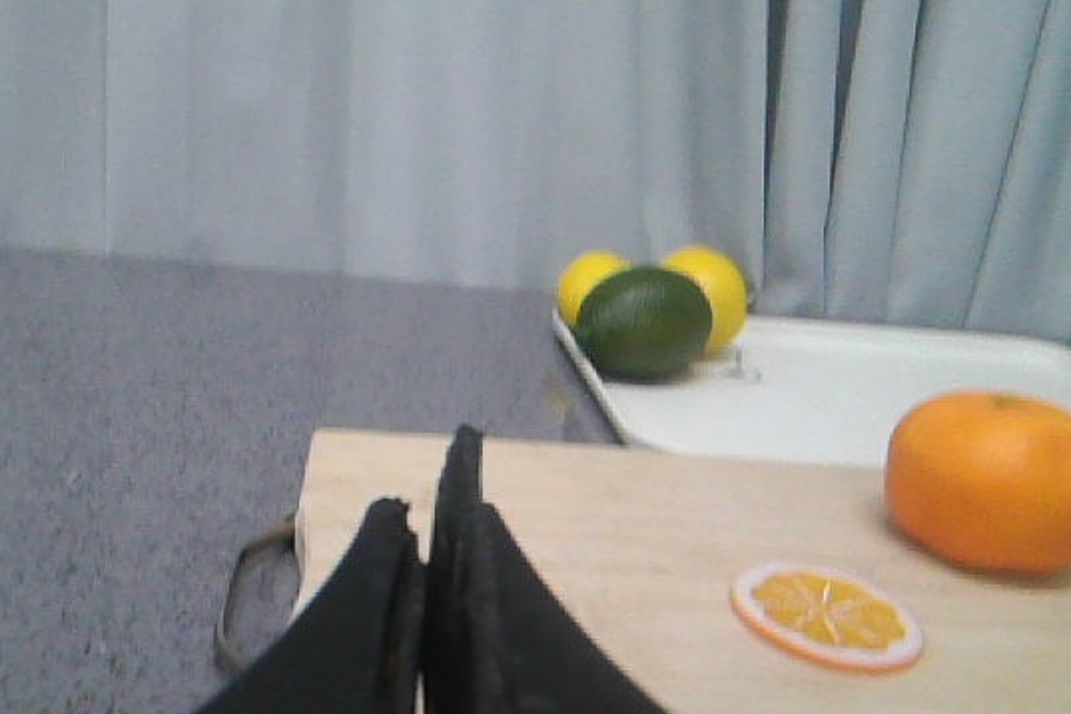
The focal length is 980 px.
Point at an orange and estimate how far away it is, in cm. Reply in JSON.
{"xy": [984, 463], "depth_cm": 34.6}
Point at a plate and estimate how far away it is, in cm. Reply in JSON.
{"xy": [802, 391], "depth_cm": 58.8}
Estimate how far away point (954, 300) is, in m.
0.820
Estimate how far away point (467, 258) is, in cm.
78.1
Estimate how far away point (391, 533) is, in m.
0.114
